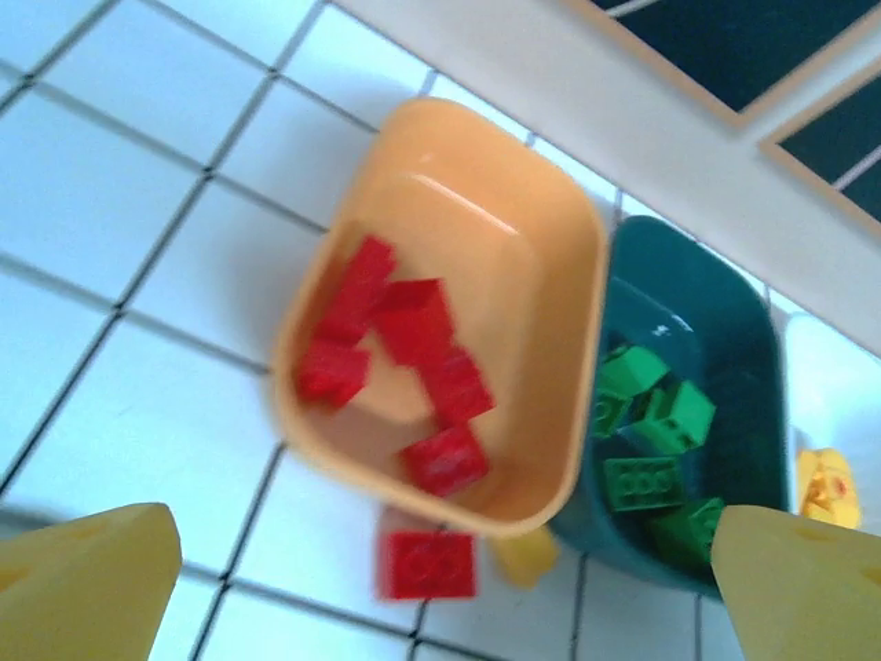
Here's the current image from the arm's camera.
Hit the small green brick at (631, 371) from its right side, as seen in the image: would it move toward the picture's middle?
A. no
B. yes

B

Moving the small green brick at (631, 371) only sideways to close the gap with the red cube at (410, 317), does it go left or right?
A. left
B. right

A

